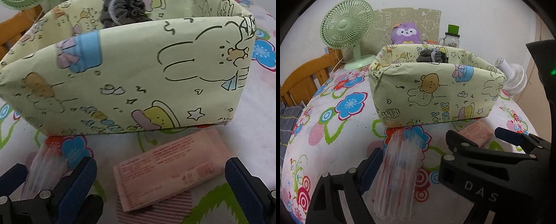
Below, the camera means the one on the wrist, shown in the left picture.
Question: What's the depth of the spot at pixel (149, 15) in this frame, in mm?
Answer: 192 millimetres.

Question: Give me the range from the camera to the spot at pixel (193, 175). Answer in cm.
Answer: 10.8 centimetres.

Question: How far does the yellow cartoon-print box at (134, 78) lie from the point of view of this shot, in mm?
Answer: 95 millimetres.

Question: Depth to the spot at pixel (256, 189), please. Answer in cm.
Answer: 6.4 centimetres.

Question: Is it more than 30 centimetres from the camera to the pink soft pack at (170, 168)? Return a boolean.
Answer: False

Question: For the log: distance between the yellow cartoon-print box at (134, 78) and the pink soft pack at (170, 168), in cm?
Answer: 6.8 centimetres.

